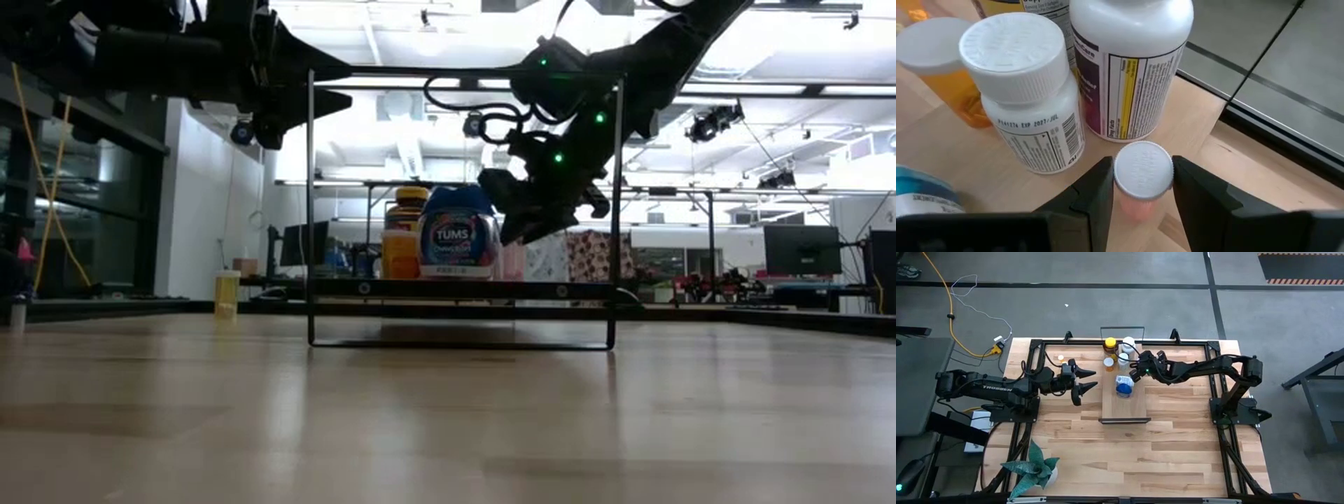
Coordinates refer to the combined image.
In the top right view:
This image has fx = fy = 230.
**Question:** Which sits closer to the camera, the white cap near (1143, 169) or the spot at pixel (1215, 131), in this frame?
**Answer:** white cap near (1143, 169)

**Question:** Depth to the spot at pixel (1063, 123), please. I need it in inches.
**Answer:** 4.8

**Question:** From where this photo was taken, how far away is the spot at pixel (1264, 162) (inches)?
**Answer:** 9.2

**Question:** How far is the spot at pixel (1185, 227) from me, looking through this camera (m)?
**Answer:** 0.088

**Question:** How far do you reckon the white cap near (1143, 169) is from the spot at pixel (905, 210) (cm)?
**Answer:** 10.5

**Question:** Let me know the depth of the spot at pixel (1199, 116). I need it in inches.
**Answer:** 7.9

